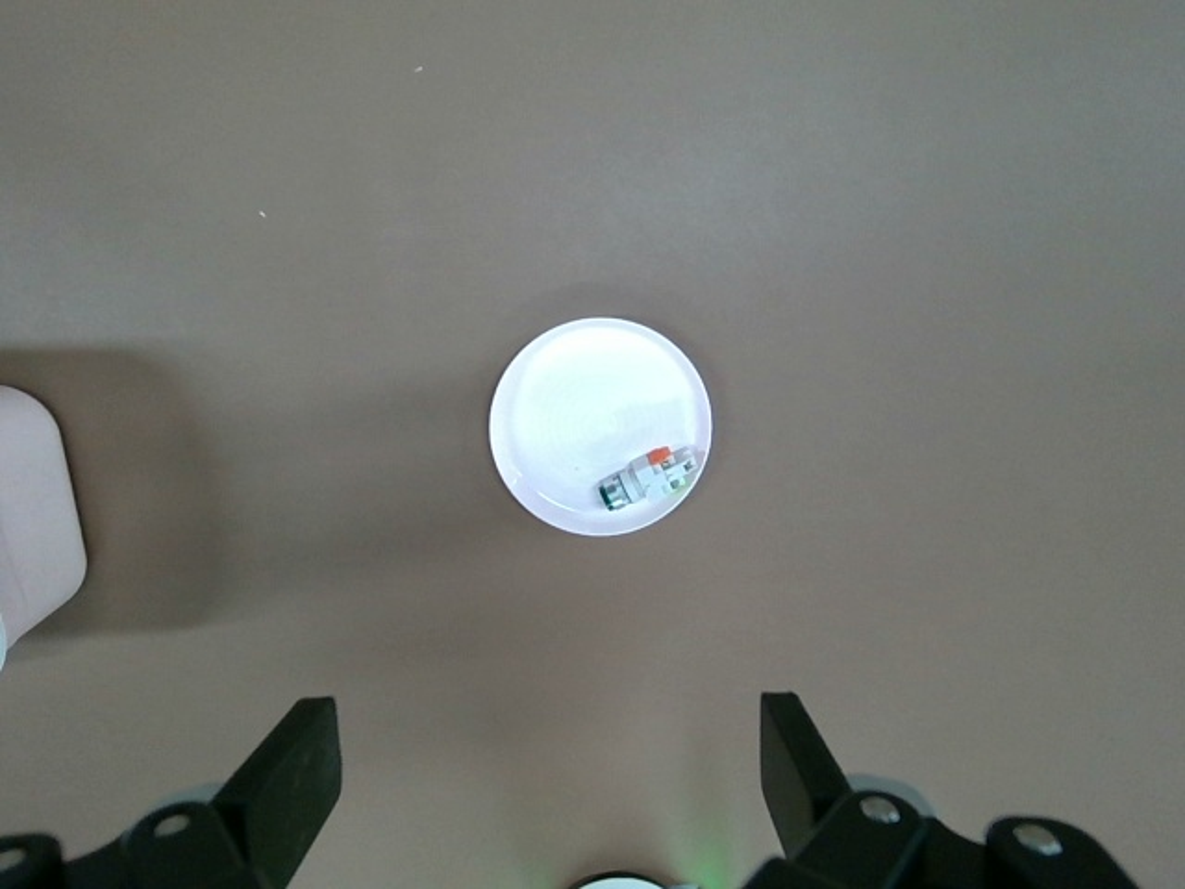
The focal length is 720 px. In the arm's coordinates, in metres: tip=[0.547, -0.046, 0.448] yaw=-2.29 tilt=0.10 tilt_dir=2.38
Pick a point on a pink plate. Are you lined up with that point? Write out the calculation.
Pink plate: pixel (558, 417)
Where the gripper would land: (580, 403)
Offset right in the image ≈ -0.018 m
Offset up in the image ≈ -0.012 m
Image right, in the arm's axes = (cos(yaw), sin(yaw)) = (cos(-2.29), sin(-2.29)) = (-0.659, -0.752)
Image up, in the arm's axes = (-sin(yaw), cos(yaw)) = (0.752, -0.659)
Move = offset right × image right + offset up × image up = -0.018 × (-0.659, -0.752) + (-0.012) × (0.752, -0.659) = (0.003, 0.021) m
Goal = tip + move = (0.547, -0.046) + (0.003, 0.021) = (0.550, -0.025) m
Distance to move = √(0.003² + 0.021²) = 0.021 m
Lined up (within 0.02 m)? 0.021 ≥ 0.02, so no
